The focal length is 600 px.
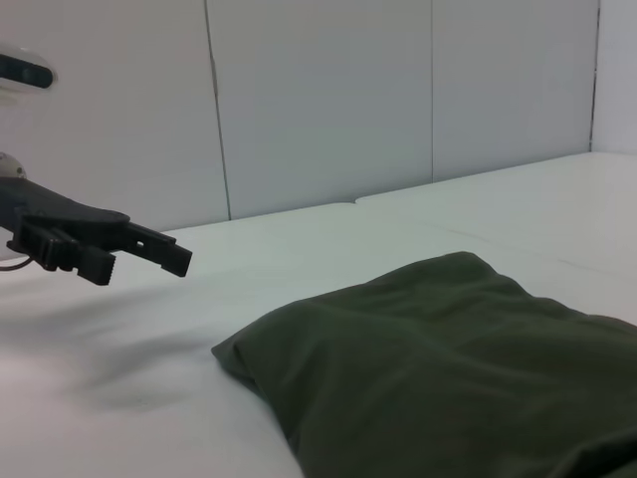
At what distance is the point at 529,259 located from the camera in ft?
2.093

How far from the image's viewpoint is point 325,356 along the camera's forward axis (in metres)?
0.420

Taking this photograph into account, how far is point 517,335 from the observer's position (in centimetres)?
42.0

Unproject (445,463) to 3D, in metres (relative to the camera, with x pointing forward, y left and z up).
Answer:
(0.308, -0.061, -0.113)

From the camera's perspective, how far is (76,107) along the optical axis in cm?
78.4

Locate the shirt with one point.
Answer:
[448, 368]

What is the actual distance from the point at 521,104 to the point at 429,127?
0.213m

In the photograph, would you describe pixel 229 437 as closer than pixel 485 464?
No

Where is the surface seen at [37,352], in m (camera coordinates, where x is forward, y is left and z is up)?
(0.508, 0.239, -0.093)

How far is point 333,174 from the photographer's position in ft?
3.259

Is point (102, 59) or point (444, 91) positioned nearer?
point (102, 59)

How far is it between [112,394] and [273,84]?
0.591 meters

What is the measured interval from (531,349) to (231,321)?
10.32 inches

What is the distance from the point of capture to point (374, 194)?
3.410 ft

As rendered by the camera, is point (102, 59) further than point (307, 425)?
Yes

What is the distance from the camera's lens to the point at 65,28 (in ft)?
2.484

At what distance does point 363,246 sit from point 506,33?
588 millimetres

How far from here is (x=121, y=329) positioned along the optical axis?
0.542 metres
